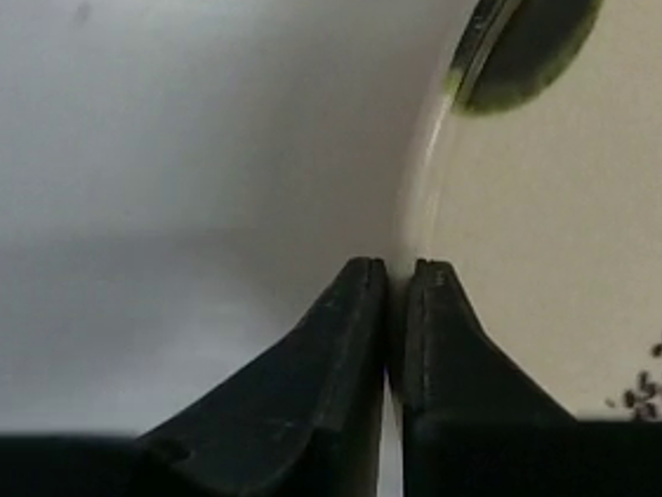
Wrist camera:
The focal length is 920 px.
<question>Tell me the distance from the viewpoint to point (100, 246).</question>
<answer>Approx. 173mm.</answer>
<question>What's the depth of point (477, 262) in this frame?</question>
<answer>Approx. 185mm.</answer>
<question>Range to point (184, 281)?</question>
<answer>Approx. 180mm.</answer>
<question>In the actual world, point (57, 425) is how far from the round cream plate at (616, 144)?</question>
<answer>Approx. 126mm.</answer>
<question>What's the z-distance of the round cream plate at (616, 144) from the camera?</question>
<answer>Approx. 195mm.</answer>
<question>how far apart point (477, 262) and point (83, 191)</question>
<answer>Approx. 76mm.</answer>
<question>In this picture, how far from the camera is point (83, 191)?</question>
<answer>Approx. 170mm.</answer>
